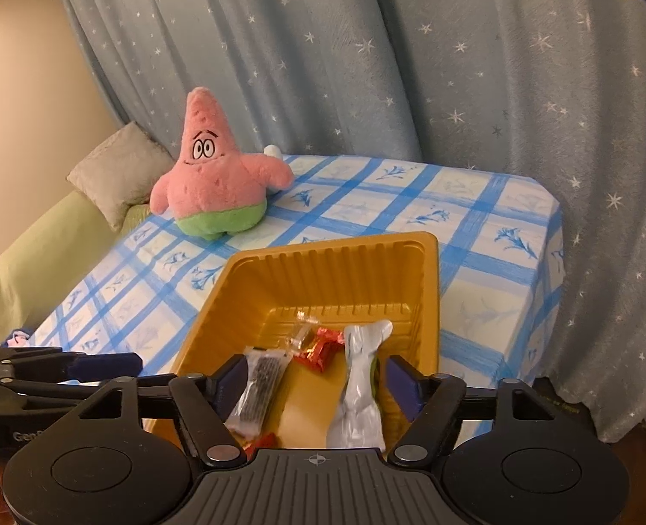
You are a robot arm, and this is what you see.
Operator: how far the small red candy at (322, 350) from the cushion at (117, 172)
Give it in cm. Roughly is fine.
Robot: About 136 cm.
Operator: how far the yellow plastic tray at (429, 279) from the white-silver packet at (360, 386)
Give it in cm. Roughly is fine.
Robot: About 10 cm.
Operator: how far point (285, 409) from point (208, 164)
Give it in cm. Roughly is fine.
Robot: About 36 cm.
